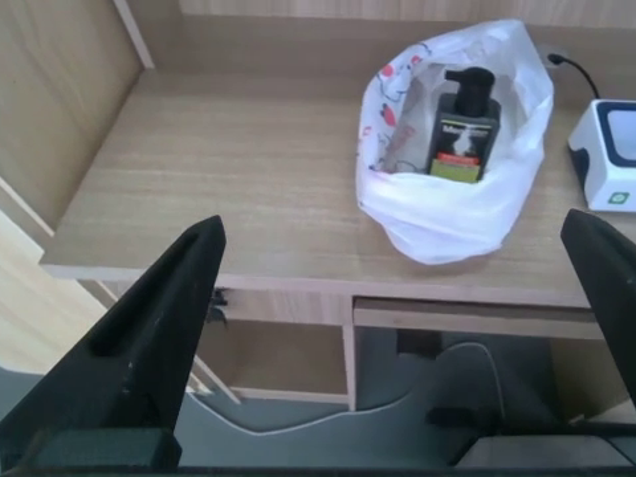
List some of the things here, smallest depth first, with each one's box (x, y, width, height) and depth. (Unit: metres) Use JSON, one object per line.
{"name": "white plastic bag", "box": [356, 20, 197, 245], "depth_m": 0.395}
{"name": "black pump bottle", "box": [427, 68, 74, 115], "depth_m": 0.424}

